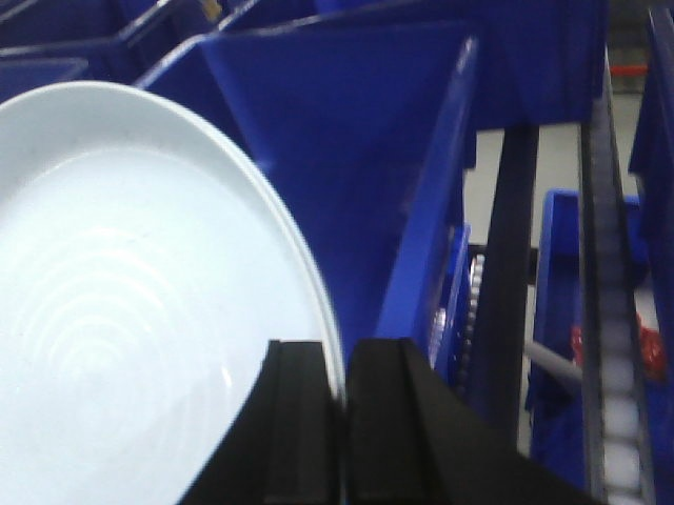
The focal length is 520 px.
- whats closer to the camera the large white plate at (127, 317) or the spot at pixel (324, 181)
- the large white plate at (127, 317)
- what's the gap in depth from the spot at pixel (276, 437) to the spot at pixel (107, 442)
I need it in mm.
- about 77 mm
- Give an estimate of the distance between the large white plate at (127, 317) and the spot at pixel (221, 121). I need it in mm.
- about 538 mm
- Distance from the spot at pixel (324, 181) to the spot at pixel (107, 442)? I need it in mm.
- about 513 mm
- What's the camera's distance to the spot at pixel (146, 224)? I need it in mm.
- about 158 mm
- In this picture, how far from the camera is the spot at pixel (86, 230)? I need it in mm.
- about 166 mm
- what's the real distance the spot at pixel (320, 77) to the spot at pixel (146, 224)
I need it in mm.
- about 468 mm
